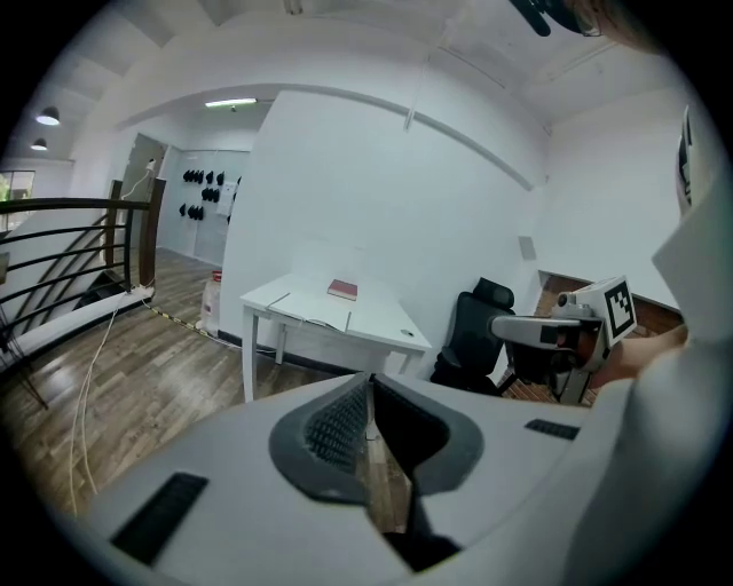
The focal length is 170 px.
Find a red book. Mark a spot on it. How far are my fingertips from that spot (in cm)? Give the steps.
Where the fingertips would meet: at (378, 372), depth ≈ 11.0 cm
Red book: at (343, 290), depth ≈ 99.1 cm
Ahead = object depth − fingertip depth = 99.1 − 11.0 = 88.1 cm
Right of the fingertips ≈ -14.5 cm
Down from the fingertips ≈ -6.9 cm
Straight-line distance = √(ahead² + right² + down²) = √(88.1² + (-14.5)² + (-6.9)²) = 89.6 cm
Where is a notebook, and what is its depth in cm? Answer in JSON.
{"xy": [308, 308], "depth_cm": 67.6}
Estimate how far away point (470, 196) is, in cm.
108.2
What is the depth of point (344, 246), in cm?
111.9
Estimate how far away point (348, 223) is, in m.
1.083
